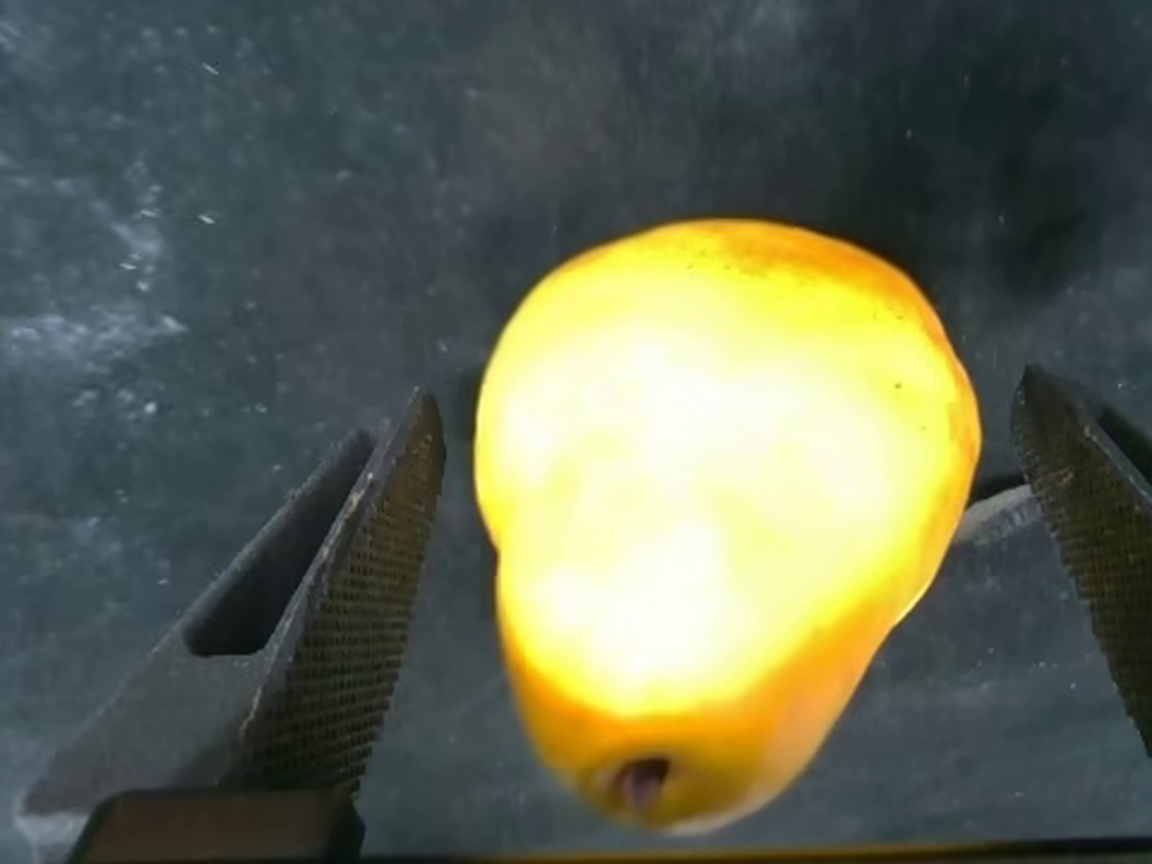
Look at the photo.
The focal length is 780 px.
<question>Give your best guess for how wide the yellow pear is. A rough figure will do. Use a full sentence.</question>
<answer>In reality, the yellow pear is 6 centimetres wide.</answer>
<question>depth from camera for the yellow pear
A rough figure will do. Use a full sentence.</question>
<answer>The yellow pear has a depth from the camera of 7 centimetres.</answer>
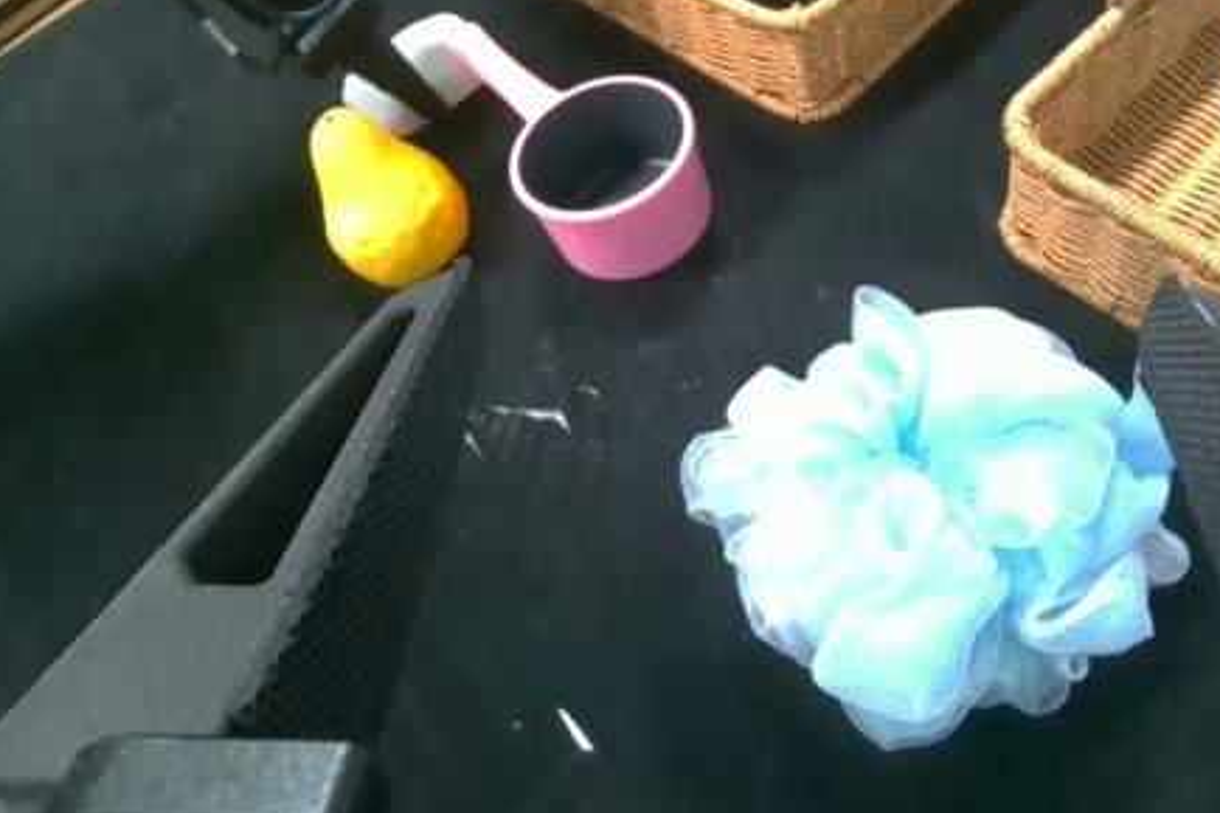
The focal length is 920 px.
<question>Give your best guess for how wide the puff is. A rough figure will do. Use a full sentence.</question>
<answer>In reality, the puff is 13 centimetres wide.</answer>
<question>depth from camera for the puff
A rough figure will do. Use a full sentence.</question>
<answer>The puff has a depth from the camera of 26 centimetres.</answer>
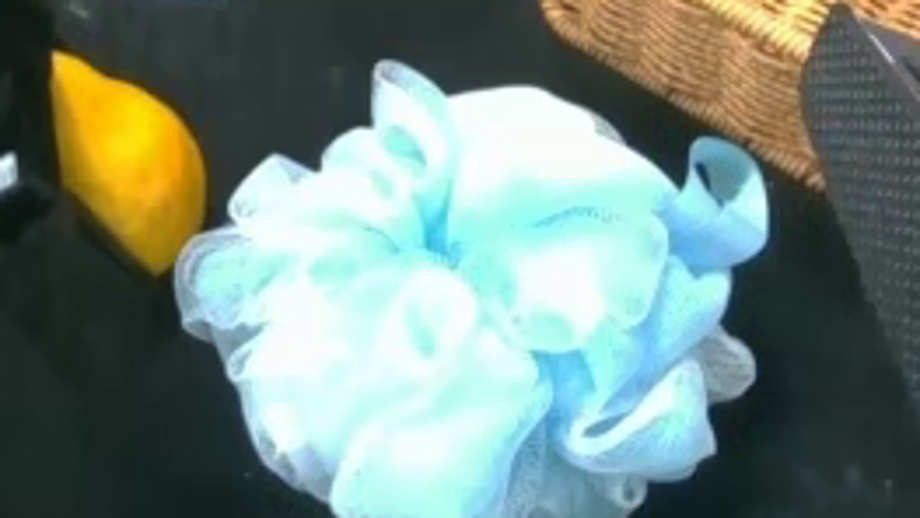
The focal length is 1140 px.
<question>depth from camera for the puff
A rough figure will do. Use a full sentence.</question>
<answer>The puff has a depth from the camera of 28 centimetres.</answer>
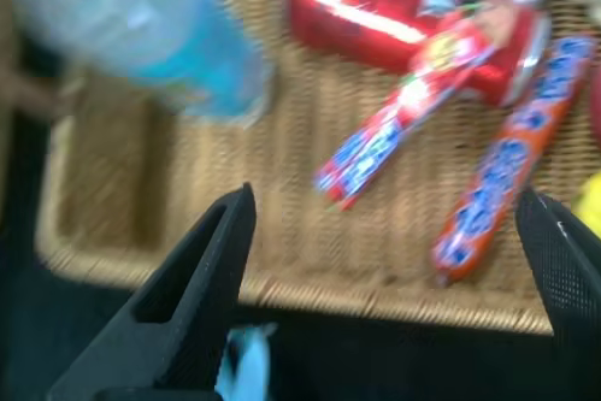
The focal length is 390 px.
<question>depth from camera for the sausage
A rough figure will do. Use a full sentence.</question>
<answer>The sausage has a depth from the camera of 23 centimetres.</answer>
